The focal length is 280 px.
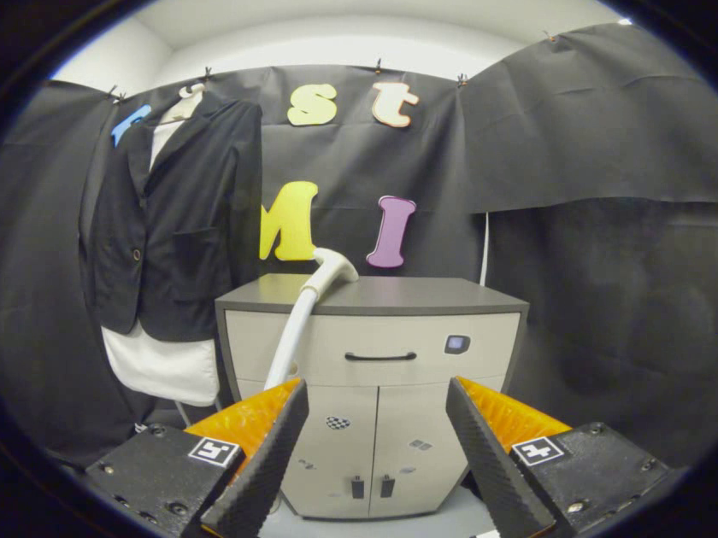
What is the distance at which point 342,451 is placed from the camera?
1.436 ft

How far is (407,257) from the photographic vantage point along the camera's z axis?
1073 mm

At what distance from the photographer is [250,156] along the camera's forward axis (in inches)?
19.70

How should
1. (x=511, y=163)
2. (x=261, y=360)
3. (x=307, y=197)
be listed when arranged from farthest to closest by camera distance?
(x=307, y=197) → (x=511, y=163) → (x=261, y=360)

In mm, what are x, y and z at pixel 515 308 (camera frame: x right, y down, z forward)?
(267, 76, 422)

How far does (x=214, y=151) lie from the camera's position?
0.466 meters

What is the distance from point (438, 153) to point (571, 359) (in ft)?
3.226

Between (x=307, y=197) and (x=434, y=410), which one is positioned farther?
(x=307, y=197)

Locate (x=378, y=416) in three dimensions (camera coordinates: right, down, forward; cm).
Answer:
(2.9, 29.9, 43.2)

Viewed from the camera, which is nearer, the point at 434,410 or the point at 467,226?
the point at 434,410

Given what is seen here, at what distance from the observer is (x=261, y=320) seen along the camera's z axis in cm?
41.1

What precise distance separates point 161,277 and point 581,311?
101.3 centimetres

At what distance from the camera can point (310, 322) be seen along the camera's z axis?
1.353 ft

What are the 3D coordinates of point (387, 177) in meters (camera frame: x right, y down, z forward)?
(0.101, -0.394, 0.991)

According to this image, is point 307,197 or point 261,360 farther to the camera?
point 307,197

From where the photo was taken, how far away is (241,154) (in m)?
0.480

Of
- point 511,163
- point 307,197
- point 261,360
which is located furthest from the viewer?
point 307,197

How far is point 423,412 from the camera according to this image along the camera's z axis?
1.432ft

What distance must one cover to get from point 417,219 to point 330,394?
2.694 ft

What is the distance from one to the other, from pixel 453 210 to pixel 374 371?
0.822 metres

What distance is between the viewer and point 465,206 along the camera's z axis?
1.006m

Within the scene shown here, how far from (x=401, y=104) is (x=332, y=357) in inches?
42.63

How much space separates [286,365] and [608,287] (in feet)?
2.458
